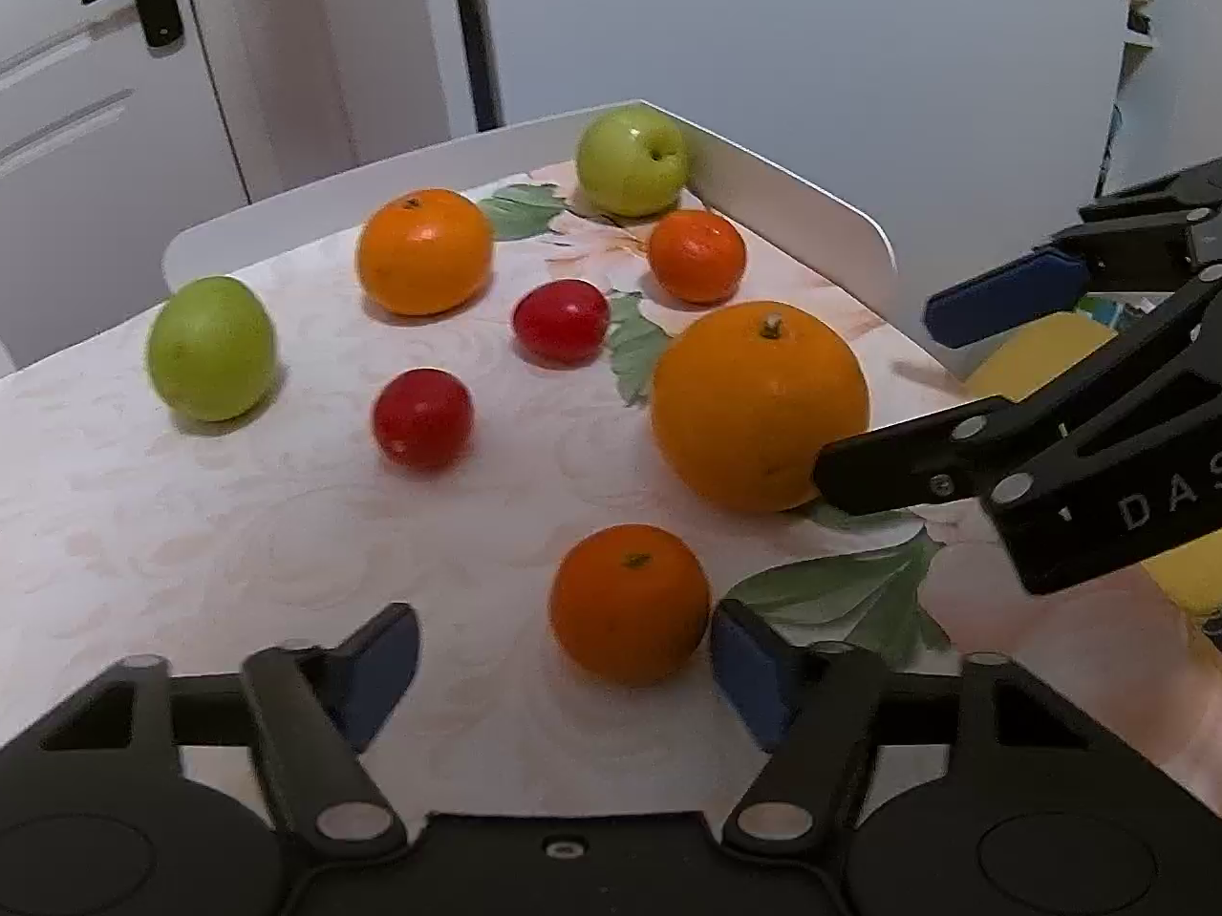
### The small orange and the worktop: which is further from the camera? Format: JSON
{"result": "worktop"}

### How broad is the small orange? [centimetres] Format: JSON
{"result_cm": 3.5}

